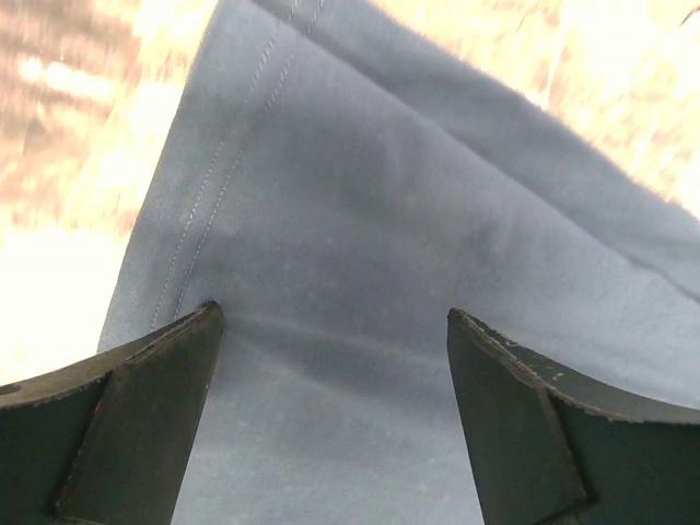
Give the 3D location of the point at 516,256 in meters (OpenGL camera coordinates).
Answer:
(0.069, 0.004, -0.175)

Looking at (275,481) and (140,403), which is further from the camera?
(275,481)

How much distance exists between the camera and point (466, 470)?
0.202 m

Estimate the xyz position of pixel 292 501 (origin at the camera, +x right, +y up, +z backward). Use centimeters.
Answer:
(-2.4, -10.2, -18.4)

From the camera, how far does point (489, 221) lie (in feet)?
0.545

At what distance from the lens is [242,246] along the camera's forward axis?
0.148 meters

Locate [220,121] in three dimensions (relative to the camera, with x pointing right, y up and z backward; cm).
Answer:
(-4.1, 4.5, -13.5)

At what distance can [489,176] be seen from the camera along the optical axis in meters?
0.161

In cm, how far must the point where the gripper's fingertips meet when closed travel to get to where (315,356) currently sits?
2.6

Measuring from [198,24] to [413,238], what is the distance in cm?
10.0

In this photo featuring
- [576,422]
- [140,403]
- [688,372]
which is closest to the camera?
[576,422]

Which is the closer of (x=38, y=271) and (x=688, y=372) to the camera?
(x=38, y=271)

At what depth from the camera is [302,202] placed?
14.9cm

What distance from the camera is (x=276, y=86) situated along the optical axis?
0.135 meters

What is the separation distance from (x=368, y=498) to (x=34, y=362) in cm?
14.5

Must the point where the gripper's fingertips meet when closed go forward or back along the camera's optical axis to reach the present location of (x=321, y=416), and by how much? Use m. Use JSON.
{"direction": "forward", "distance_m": 0.026}

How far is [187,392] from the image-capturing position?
122 mm

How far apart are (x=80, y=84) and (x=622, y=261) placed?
0.217 m

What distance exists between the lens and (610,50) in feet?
0.511

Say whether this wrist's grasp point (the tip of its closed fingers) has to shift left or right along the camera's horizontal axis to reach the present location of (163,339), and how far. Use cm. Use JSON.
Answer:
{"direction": "left", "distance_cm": 4.1}

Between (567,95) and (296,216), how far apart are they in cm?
10.9

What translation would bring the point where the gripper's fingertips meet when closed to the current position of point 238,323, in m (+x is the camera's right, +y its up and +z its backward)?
(-0.034, -0.003, -0.007)

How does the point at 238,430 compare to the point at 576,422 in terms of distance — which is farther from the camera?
the point at 238,430

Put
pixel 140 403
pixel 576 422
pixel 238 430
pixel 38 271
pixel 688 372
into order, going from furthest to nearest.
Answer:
1. pixel 688 372
2. pixel 238 430
3. pixel 38 271
4. pixel 140 403
5. pixel 576 422

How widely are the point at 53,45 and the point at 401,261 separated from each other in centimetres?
12.8

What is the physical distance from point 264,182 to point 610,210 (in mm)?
142

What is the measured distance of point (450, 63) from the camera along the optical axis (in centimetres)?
14.4
